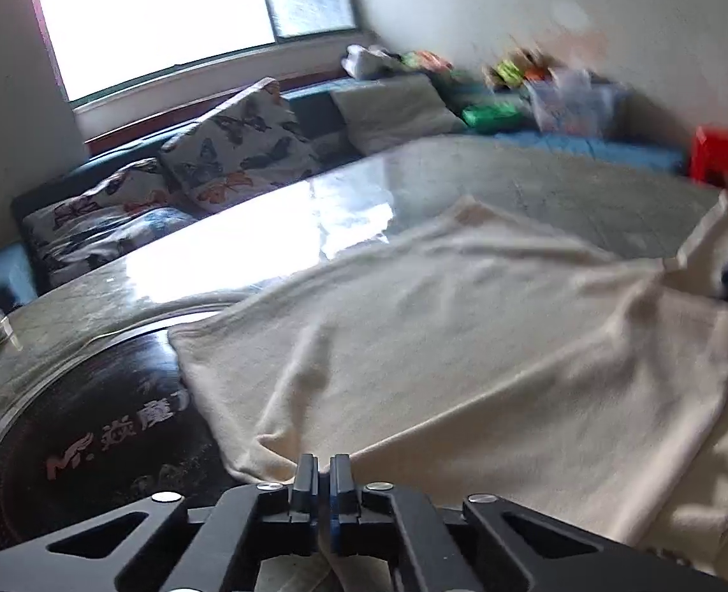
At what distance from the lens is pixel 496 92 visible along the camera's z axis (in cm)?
225.9

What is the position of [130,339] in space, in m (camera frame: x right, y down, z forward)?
(-0.186, 0.031, 0.343)

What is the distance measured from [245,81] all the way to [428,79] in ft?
3.62

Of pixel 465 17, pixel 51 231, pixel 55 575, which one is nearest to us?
pixel 55 575

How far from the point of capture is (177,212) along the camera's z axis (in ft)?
5.71

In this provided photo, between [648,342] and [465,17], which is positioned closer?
[648,342]

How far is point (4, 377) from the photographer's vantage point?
0.33 metres

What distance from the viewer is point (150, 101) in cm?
235.4

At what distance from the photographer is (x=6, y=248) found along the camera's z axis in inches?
57.30

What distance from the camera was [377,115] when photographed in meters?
2.25

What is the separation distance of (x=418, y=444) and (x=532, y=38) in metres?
2.52

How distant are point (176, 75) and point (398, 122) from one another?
4.326 ft

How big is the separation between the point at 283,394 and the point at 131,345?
0.551ft

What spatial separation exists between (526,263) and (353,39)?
319.5cm

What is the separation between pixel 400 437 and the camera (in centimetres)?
18.4

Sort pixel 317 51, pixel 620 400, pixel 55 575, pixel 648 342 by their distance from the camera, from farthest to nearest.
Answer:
pixel 317 51
pixel 648 342
pixel 620 400
pixel 55 575

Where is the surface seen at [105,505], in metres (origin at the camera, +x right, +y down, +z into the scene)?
(-0.130, 0.104, 0.194)

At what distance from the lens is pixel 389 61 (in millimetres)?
2388

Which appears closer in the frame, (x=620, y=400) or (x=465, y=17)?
(x=620, y=400)

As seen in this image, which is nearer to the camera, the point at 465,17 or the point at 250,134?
the point at 250,134

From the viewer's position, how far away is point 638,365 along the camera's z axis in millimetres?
203

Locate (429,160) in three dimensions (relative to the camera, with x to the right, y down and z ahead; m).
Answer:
(0.093, -0.190, 0.638)

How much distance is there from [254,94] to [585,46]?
5.179 ft
